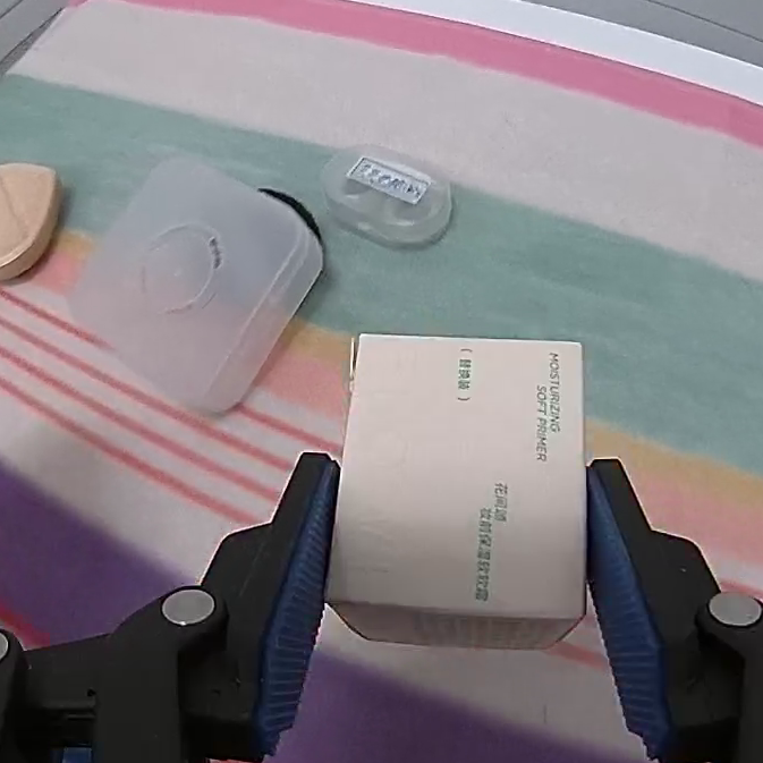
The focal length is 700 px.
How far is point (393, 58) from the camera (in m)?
0.357
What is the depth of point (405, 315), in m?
0.275
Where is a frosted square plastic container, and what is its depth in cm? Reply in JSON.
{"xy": [200, 294], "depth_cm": 24.1}
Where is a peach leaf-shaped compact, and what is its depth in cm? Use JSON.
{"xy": [7, 232], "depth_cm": 28.3}
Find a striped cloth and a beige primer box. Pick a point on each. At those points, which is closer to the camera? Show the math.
Striped cloth: at (676, 285), depth ≈ 28.1 cm
Beige primer box: at (460, 475), depth ≈ 11.0 cm
Depths: 11.0 < 28.1
Closer: beige primer box
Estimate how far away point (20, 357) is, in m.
0.266
